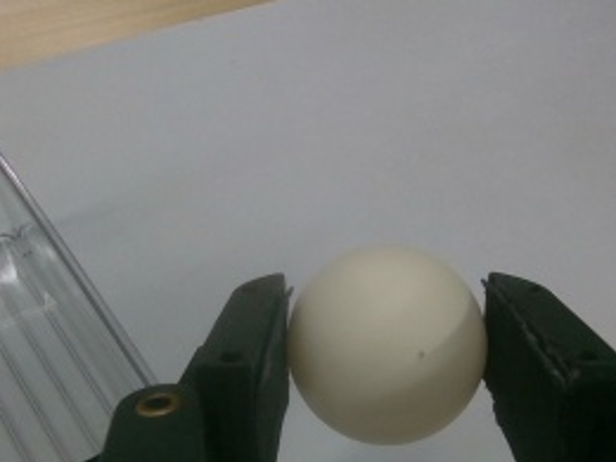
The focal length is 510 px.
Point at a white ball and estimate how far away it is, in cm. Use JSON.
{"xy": [387, 332], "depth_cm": 8.5}
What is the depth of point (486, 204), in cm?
29.5
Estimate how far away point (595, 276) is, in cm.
28.1
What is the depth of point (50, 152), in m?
0.254
